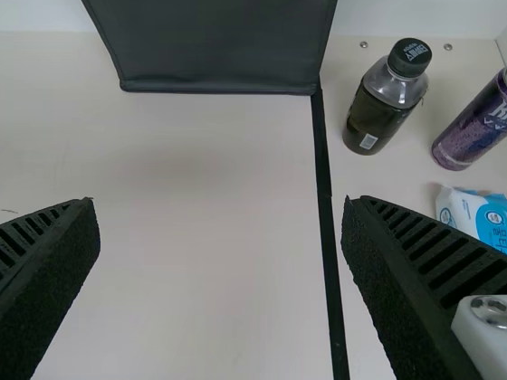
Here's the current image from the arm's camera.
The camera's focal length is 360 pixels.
the bottle seen at 393,87 real width: 6.7 cm
distance camera to the purple can: 37.8 cm
